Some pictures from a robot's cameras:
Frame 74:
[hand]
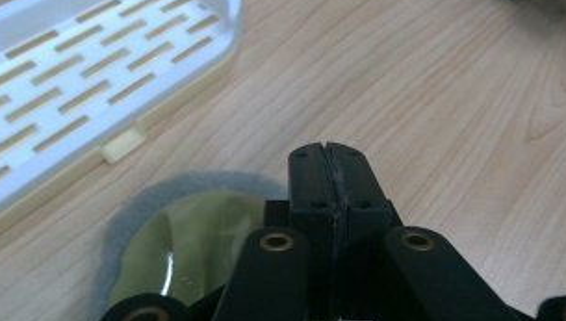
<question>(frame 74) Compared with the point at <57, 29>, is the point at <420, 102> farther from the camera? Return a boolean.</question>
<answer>True</answer>
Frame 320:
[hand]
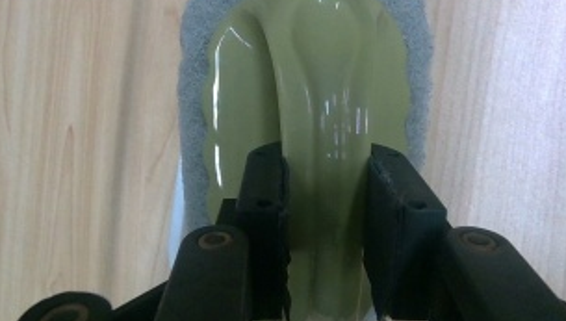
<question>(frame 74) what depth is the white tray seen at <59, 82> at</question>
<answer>Its depth is about 0.162 meters.</answer>
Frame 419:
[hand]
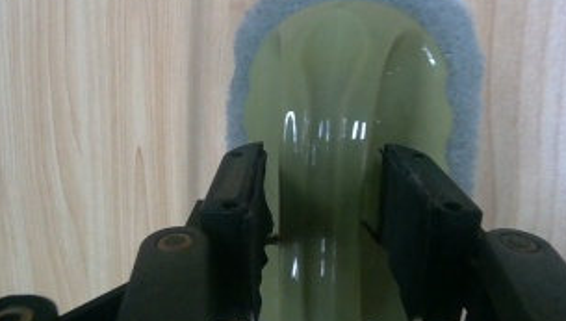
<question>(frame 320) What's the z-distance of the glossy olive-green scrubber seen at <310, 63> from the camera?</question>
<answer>It's roughly 0.098 meters from the lens.</answer>
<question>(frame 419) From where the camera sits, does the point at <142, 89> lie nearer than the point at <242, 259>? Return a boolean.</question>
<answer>False</answer>
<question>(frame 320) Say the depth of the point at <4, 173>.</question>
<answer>Approximately 0.260 meters.</answer>
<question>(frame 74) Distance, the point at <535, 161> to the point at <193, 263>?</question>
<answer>About 0.167 meters.</answer>
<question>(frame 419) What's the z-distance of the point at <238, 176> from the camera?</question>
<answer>Depth: 0.089 meters.</answer>
